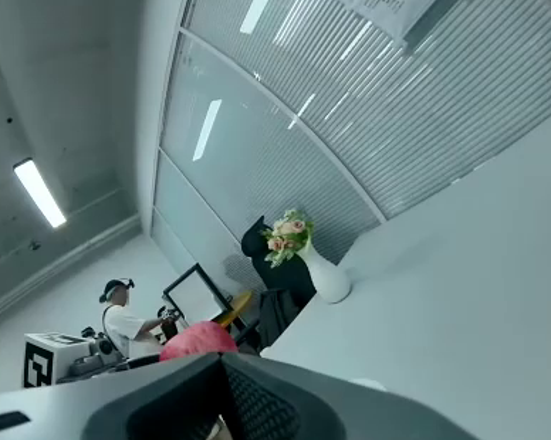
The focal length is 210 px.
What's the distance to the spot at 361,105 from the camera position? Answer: 0.9 m from the camera.
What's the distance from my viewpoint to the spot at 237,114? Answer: Somewhere near 1.3 m.
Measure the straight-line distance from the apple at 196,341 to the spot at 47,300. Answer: Just about 4.3 m.
